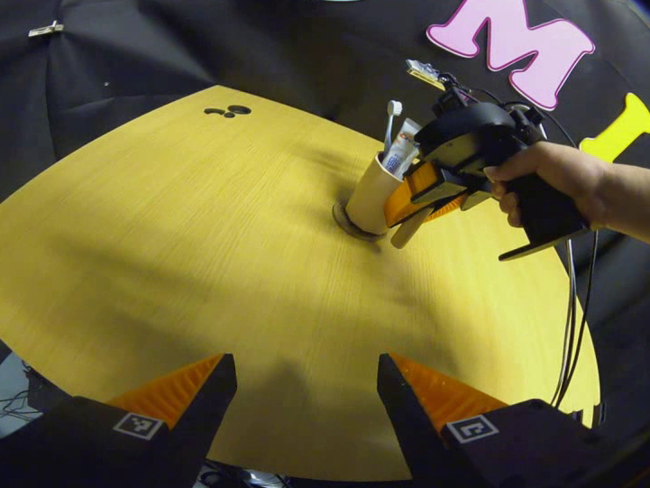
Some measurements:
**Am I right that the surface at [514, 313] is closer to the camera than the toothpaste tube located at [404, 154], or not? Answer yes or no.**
no

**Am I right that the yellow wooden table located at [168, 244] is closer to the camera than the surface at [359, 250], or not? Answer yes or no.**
yes

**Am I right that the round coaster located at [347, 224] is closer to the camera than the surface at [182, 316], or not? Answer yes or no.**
no

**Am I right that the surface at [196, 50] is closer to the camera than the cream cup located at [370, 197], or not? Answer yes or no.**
no

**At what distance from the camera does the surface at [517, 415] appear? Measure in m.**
0.068 metres

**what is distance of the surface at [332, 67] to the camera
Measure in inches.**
20.5 inches

